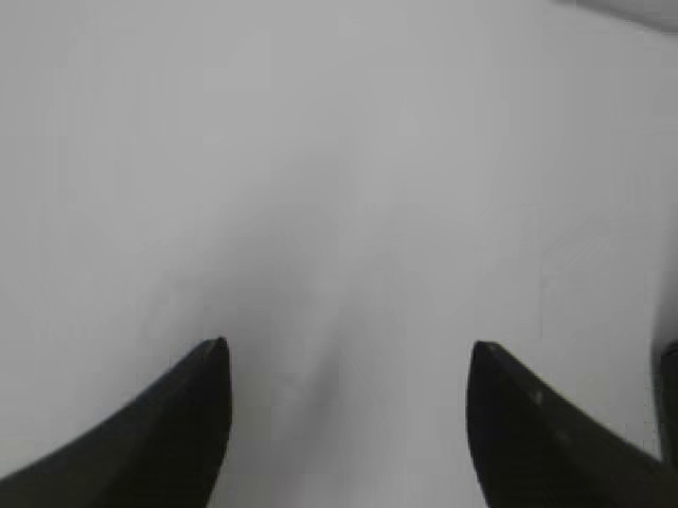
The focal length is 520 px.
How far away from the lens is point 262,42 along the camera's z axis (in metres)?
0.312

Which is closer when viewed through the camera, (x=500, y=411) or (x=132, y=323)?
(x=500, y=411)

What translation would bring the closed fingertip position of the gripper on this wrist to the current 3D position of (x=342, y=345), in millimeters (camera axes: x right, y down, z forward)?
(-1, 22, 135)

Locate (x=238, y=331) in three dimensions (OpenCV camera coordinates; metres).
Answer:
(-0.048, 0.046, 0.252)

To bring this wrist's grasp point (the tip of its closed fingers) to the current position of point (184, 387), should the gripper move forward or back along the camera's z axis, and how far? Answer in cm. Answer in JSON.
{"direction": "back", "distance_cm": 2.8}

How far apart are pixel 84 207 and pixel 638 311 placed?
0.291 m

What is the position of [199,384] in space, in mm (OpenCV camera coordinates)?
(-26, 27, 97)

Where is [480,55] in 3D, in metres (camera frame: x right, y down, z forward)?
(0.088, -0.113, 0.326)

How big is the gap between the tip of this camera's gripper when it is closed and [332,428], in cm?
13.6

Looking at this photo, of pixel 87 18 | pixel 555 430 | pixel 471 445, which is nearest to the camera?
pixel 555 430

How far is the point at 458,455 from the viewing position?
24.5cm

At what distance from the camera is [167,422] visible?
83mm

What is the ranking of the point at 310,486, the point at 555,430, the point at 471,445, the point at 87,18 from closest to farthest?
the point at 555,430 < the point at 471,445 < the point at 310,486 < the point at 87,18

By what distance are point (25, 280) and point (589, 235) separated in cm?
29.0

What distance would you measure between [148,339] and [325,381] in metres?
0.086

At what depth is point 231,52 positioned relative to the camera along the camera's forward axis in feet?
1.006

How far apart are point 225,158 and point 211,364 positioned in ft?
0.639

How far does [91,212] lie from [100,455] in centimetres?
21.5

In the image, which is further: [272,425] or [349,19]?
[349,19]

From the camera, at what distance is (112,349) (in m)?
0.243

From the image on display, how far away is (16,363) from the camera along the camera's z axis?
235mm

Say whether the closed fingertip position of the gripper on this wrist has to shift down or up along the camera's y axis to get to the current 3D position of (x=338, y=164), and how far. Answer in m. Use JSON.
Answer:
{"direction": "up", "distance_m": 0.072}

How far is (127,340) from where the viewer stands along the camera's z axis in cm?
24.5

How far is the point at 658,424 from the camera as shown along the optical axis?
0.262 m

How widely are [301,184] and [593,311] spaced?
168mm

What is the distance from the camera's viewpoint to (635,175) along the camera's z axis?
306 millimetres

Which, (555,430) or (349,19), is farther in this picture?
(349,19)
